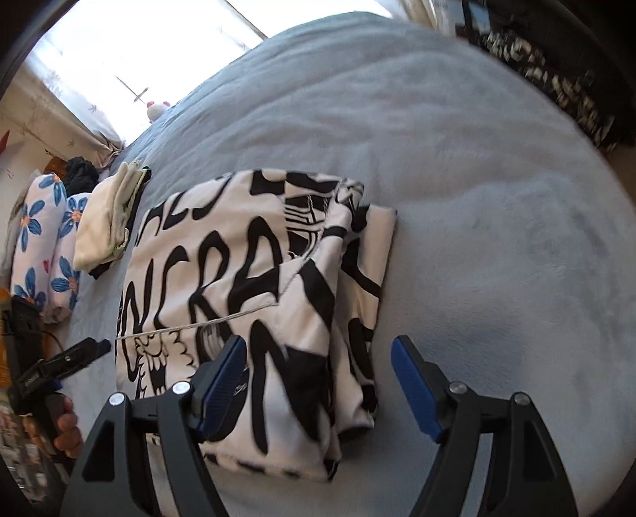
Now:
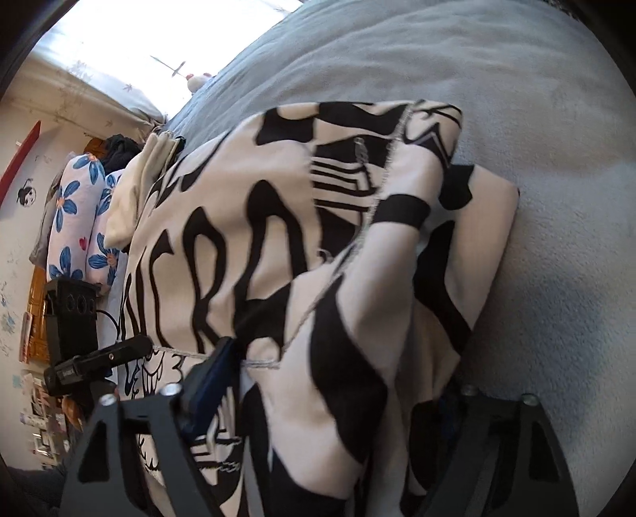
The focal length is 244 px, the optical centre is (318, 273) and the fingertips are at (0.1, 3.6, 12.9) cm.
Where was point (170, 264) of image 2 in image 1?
[184, 268]
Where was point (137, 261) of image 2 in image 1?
[143, 271]
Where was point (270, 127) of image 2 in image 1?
[257, 183]
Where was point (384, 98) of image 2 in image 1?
[323, 157]
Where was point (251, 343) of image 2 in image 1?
[252, 297]
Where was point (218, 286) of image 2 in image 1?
[220, 276]
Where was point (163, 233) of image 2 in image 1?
[177, 248]
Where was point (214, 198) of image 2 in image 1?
[224, 225]
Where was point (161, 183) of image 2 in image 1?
[161, 211]
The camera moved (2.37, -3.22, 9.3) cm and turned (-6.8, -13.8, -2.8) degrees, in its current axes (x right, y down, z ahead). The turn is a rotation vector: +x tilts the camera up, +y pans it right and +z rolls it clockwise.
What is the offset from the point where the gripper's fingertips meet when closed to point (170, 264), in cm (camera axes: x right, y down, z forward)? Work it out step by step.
Match in image 1: (184, 268)
Lens distortion: large, but it mostly cancels out here
With the camera's turn undone = (184, 268) rotated by (6.8, 13.8, 2.8) degrees = (253, 236)
Disparity in x = 253 - 170 = 83 px
Pixels from centre = 253 - 318 = -65 px
Depth = (focal length * move right - pixels from centre * move ahead) / disparity = (244 * 2.37 - (-65) * 9.3) / 83 = (578.28 - (-604.5)) / 83 = 1182.78 / 83 = 14.3 cm
Right of the camera ≈ -10.1 cm
Down from the camera ≈ -0.6 cm
From the fingertips = (right, down, depth) - fingertips = (-10.1, -0.6, 14.3) - (0.1, 3.6, 12.9) = (-10.2, -4.2, 1.4) cm
Between the fingers? no
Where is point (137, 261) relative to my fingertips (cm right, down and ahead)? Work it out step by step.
Match in image 1: (143, 271)
Lens distortion: large, but it mostly cancels out here
With the camera's turn undone = (143, 271) rotated by (6.8, 13.8, 2.8) degrees = (220, 238)
Disparity in x = 220 - 137 = 83 px
Pixels from centre = 220 - 318 = -98 px
Depth = (focal length * move right - pixels from centre * move ahead) / disparity = (244 * 2.37 - (-98) * 9.3) / 83 = (578.28 - (-911.4)) / 83 = 1489.68 / 83 = 17.9 cm
Right of the camera ≈ -16.7 cm
Down from the camera ≈ -1.1 cm
From the fingertips = (right, down, depth) - fingertips = (-16.7, -1.1, 17.9) - (0.1, 3.6, 12.9) = (-16.8, -4.7, 5.0) cm
Between the fingers? no
